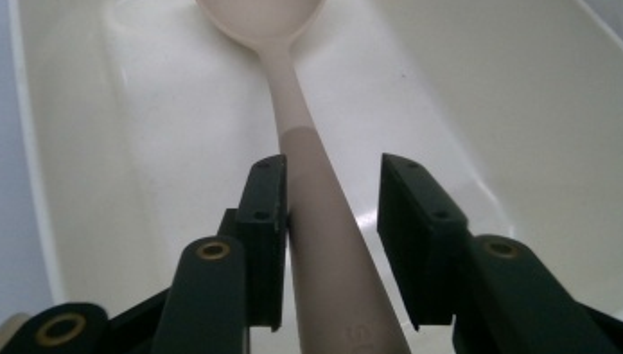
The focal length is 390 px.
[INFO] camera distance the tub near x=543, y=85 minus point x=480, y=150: -4.3 cm
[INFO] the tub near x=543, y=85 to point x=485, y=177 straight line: 5.9 cm
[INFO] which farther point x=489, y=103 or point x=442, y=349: point x=489, y=103
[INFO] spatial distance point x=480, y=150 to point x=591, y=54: 7.5 cm
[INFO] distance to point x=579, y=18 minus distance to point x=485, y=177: -6.1 cm
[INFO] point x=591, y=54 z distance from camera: 16.0 cm
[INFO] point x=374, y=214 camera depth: 20.6 cm
